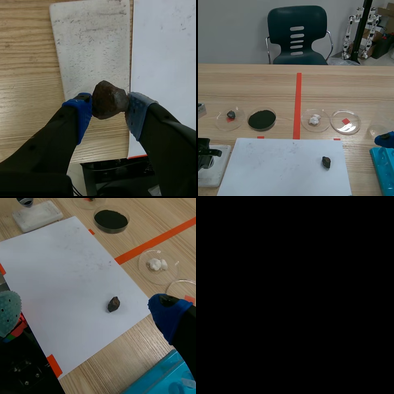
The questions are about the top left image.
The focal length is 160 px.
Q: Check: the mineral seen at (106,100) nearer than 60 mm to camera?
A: No.
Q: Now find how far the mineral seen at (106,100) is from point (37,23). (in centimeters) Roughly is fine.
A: 8 cm.
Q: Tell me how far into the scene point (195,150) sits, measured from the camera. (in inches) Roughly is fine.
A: 3 in.
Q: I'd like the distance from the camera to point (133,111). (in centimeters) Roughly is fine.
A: 13 cm.
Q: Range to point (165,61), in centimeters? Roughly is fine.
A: 15 cm.
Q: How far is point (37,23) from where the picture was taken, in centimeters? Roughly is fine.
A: 13 cm.
